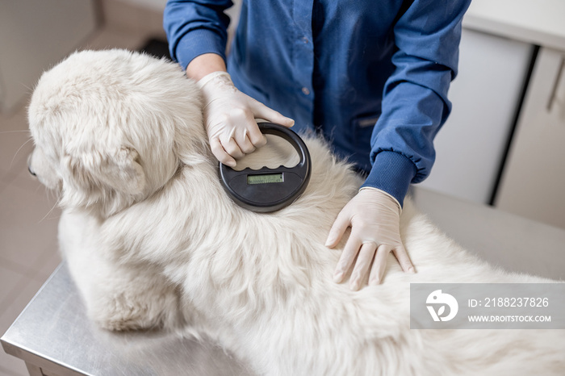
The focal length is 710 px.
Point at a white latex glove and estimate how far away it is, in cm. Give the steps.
Location: (369, 236)
Opposite edges: (358, 289), (375, 189)
Size in pixels = √((375 − 358)² + (289 − 189)²) = 101 px
Real size ≈ 16.0 cm
Depth = focal length × real size / size in pixels = 710 × 16.0 / 101 = 112.5 cm
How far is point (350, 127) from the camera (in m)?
1.462
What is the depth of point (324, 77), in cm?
138.1
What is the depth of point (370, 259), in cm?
109.4
